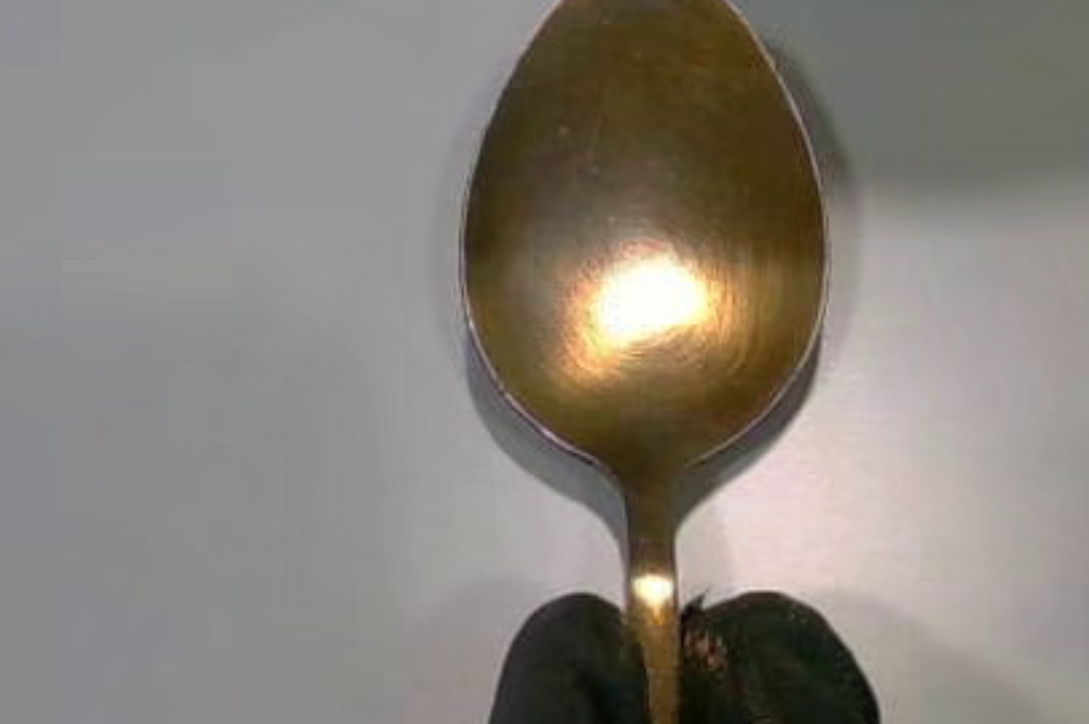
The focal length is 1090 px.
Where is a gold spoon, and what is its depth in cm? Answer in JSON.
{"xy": [642, 221], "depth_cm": 11.6}
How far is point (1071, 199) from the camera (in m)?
0.126
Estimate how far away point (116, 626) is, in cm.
12.8
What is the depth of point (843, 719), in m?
0.078
